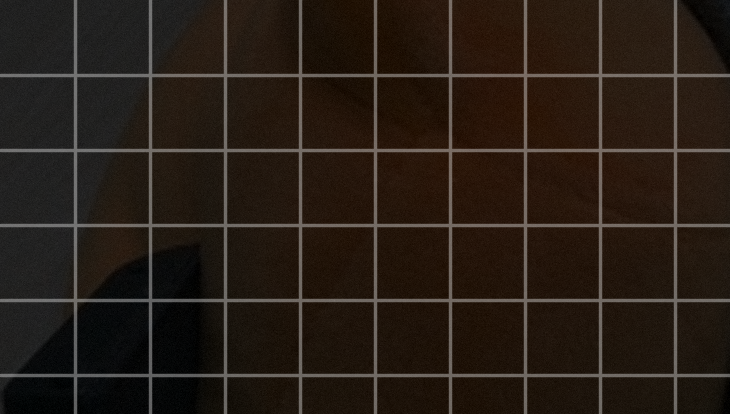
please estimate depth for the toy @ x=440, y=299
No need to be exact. Estimated at 8 cm.
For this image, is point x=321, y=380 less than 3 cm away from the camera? No
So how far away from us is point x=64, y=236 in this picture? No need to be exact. Roughly 24 cm.
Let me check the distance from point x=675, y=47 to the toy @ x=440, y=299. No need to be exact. About 4 cm.
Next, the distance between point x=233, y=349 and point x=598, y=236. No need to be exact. About 4 cm, straight-line.
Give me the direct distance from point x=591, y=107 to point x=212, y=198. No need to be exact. About 4 cm apart.
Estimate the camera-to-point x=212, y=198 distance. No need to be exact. I'd estimate 9 cm.
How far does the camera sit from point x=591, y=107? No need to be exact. 8 cm, roughly.
